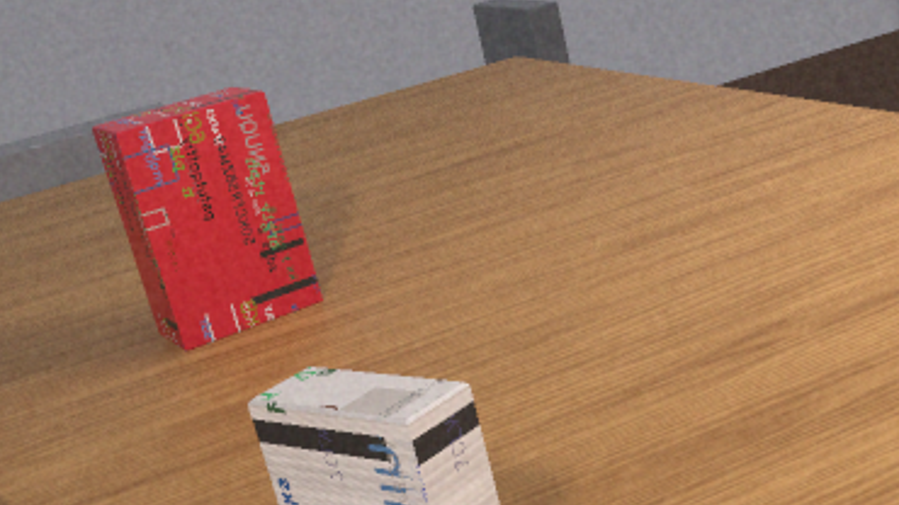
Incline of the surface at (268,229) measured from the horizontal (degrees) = 90
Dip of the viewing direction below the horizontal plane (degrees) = 15
